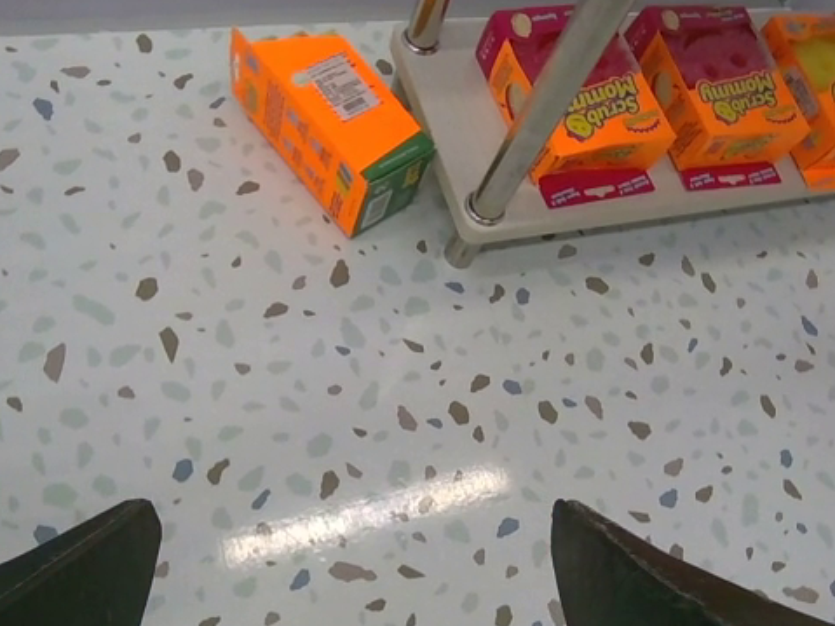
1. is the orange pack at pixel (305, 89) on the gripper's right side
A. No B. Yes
A.
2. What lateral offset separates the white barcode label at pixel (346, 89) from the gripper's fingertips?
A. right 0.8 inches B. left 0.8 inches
B.
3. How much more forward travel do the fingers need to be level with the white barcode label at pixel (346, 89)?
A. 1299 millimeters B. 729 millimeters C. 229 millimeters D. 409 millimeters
D.
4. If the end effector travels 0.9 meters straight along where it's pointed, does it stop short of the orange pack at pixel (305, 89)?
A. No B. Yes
A.
